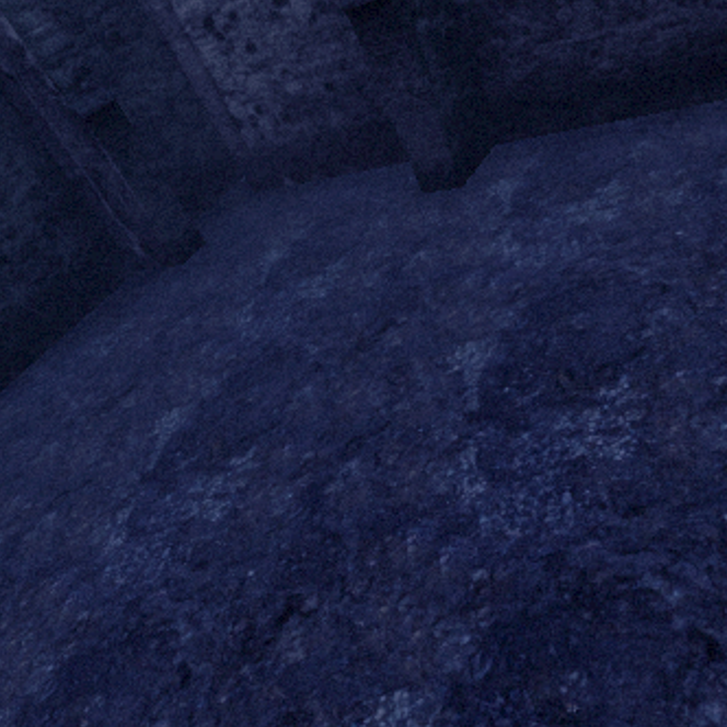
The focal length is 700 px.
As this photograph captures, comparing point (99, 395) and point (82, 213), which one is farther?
point (82, 213)

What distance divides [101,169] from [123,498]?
5.77m

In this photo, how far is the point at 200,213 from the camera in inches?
517

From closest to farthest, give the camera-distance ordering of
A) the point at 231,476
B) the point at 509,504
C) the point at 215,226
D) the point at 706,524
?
the point at 706,524 → the point at 509,504 → the point at 231,476 → the point at 215,226

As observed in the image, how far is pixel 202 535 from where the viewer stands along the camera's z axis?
228 inches

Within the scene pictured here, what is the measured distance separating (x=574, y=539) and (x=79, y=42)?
10821 mm

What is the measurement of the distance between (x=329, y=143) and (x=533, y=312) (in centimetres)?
609

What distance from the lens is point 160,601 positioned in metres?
5.38

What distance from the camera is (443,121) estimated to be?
886 cm

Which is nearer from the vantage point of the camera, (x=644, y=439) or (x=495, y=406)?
(x=644, y=439)

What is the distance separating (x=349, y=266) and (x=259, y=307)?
1208 millimetres

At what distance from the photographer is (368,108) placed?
10.5 m

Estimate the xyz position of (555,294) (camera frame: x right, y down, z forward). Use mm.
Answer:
(1771, -593, 6333)

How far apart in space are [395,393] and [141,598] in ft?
8.65

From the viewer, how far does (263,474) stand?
6.11 m

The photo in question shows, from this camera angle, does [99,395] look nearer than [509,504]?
No

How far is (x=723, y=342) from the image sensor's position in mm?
4871

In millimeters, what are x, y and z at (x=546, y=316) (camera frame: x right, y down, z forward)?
(1637, -383, 6118)

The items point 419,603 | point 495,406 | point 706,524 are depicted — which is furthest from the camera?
point 495,406

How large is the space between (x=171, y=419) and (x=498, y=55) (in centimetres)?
587

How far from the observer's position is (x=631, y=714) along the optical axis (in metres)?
3.10

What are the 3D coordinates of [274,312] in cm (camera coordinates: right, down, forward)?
(-98, -54, 863)

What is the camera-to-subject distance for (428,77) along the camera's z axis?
8.62 m
